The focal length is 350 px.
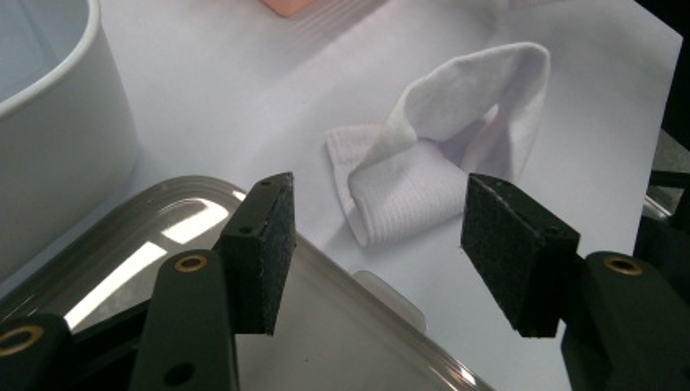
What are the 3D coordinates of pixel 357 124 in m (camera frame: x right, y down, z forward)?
(0.007, -0.042, 0.209)

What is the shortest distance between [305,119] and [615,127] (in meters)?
0.249

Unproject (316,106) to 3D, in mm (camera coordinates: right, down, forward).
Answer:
(-17, -52, 206)

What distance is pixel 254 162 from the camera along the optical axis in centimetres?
18.1

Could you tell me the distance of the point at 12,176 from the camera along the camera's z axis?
0.098 m

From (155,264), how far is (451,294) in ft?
0.460

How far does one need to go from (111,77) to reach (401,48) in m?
0.186

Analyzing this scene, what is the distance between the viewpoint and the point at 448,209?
0.181 m

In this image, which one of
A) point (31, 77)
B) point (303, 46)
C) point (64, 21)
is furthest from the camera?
point (303, 46)

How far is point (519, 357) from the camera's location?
0.178 metres

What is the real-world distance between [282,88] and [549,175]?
18.2 cm

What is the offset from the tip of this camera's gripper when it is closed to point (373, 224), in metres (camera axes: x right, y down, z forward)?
(0.003, 0.011, 0.045)

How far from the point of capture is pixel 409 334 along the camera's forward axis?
0.539ft

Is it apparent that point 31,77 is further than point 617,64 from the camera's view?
No

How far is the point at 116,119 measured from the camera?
0.127m

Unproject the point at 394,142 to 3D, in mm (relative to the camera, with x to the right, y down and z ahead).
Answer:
(19, -20, 136)

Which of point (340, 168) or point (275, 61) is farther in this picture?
point (275, 61)

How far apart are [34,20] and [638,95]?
416 millimetres

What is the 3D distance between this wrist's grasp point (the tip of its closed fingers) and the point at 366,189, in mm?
41

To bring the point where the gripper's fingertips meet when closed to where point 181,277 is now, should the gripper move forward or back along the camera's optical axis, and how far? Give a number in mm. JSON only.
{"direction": "back", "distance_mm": 46}

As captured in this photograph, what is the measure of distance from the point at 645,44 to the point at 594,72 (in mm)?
101

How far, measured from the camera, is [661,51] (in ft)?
1.143

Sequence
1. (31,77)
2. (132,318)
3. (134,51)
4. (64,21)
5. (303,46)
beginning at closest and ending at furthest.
1. (132,318)
2. (64,21)
3. (31,77)
4. (134,51)
5. (303,46)

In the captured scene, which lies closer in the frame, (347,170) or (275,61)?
(347,170)

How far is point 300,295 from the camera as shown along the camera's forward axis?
15.9 cm

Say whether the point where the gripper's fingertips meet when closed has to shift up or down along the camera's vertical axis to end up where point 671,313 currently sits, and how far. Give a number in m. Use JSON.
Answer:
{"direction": "down", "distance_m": 0.017}

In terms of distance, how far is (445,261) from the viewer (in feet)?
0.615
